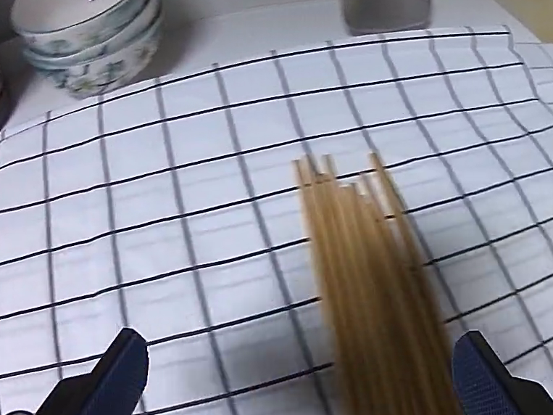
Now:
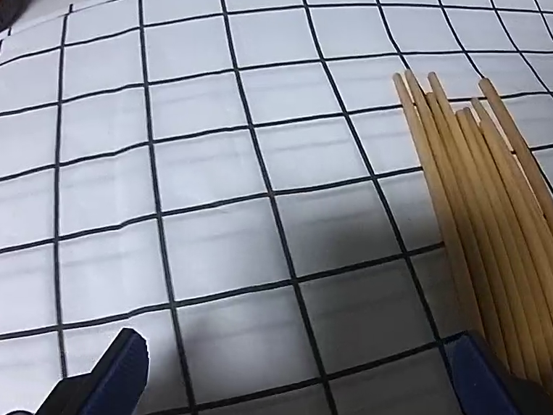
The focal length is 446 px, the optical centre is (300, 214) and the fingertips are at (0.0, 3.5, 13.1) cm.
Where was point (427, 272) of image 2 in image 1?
[306, 320]
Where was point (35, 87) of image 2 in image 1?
[28, 188]
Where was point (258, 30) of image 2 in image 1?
[189, 132]
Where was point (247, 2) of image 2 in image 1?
[181, 108]
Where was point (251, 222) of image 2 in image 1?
[182, 288]
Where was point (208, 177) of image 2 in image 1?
[152, 257]
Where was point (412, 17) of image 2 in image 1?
[317, 103]
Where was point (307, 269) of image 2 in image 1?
[219, 320]
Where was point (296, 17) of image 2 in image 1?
[218, 117]
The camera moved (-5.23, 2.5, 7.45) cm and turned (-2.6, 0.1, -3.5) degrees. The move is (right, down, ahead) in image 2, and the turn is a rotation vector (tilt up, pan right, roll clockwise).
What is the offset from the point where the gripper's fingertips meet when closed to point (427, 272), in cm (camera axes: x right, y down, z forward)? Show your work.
In image 1: (306, 320)
Lens distortion: small
Without the rotation = (306, 320) rotated by (2.6, -0.1, 3.5) degrees = (299, 299)
Parallax in x = 299 - 427 = -128 px
Pixels from centre = 299 - 300 = -1 px
Depth = (focal length × move right - pixels from centre × move ahead) / parallax = (446 × (-5.23) - (-1) × 7.45) / (-128) = (-2332.58 - (-7.45)) / (-128) = -2325.13 / (-128) = 18.2 cm
Right of the camera ≈ 5.4 cm
Down from the camera ≈ 2.4 cm
From the fingertips = (right, down, depth) - fingertips = (5.4, 2.4, 18.2) - (0.0, 3.5, 13.1) = (5.4, -1.1, 5.1) cm
If I closed now, would that point be between the fingertips? no
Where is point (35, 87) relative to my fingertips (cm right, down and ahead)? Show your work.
In image 1: (28, 188)
Lens distortion: too large to triangulate
Depth by eye ≈ 20.1 cm
Right of the camera ≈ -14.2 cm
Down from the camera ≈ -6.8 cm
From the fingertips = (right, down, depth) - fingertips = (-14.2, -6.8, 20.1) - (0.0, 3.5, 13.1) = (-14.2, -10.3, 7.0) cm
If I closed now, would that point be between the fingertips? no
